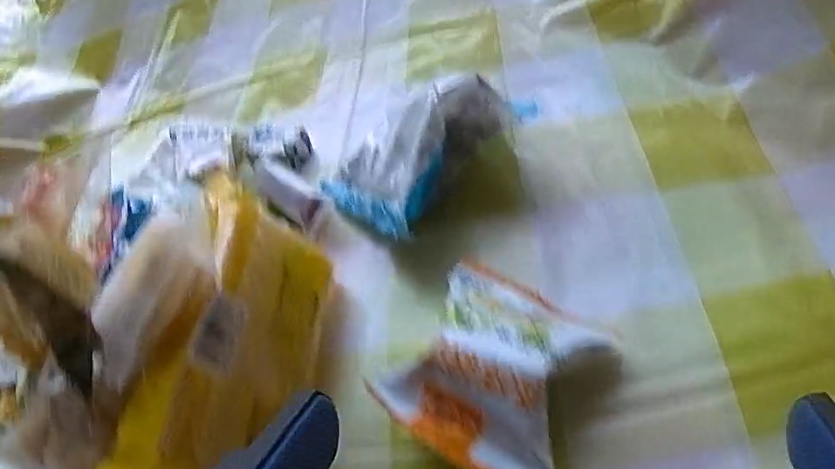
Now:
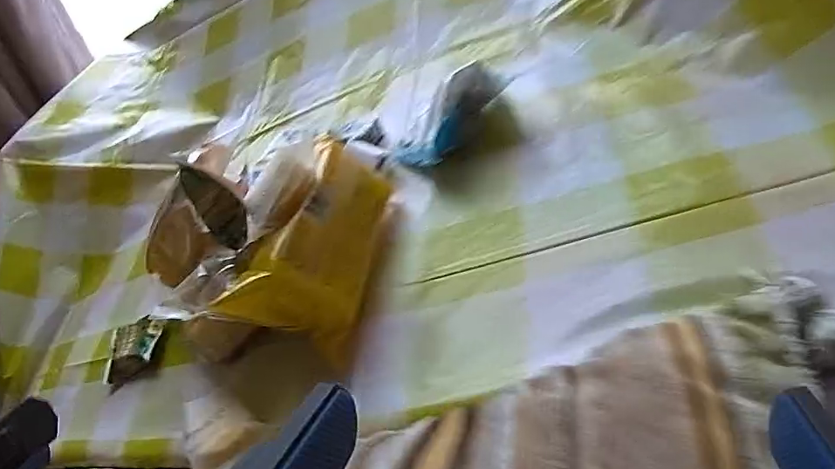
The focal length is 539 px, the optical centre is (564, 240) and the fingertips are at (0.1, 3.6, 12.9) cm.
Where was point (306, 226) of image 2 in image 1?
[201, 385]
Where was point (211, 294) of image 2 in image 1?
[63, 452]
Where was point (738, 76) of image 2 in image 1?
[827, 153]
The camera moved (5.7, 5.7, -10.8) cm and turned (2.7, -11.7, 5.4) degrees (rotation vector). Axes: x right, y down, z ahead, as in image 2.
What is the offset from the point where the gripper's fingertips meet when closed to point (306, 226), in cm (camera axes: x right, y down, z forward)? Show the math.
Same point in image 1: (201, 385)
Lens distortion: too large to triangulate
Estimated depth ≈ 23.5 cm
Right of the camera ≈ -12.3 cm
Down from the camera ≈ -0.7 cm
Offset = (right, down, depth) - fingertips = (-12.3, -0.7, 23.5) - (0.1, 3.6, 12.9) = (-12.4, -4.3, 10.6) cm
Would closing now pinch that exact spot? no
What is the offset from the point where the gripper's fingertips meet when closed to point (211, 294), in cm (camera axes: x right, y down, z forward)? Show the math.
Same point in image 1: (63, 452)
Lens distortion: too large to triangulate
Estimated depth ≈ 22.8 cm
Right of the camera ≈ -17.8 cm
Down from the camera ≈ 2.7 cm
Offset = (right, down, depth) - fingertips = (-17.8, 2.7, 22.8) - (0.1, 3.6, 12.9) = (-17.9, -0.9, 9.9) cm
Would closing now pinch that exact spot? no
